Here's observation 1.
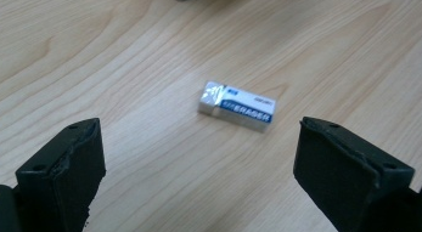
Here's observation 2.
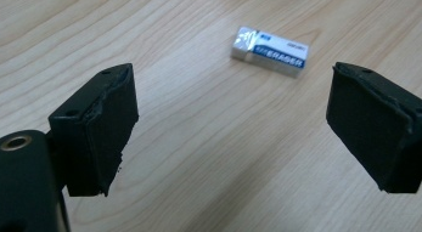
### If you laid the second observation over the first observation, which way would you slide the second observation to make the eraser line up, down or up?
Down

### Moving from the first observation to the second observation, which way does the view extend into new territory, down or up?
Down

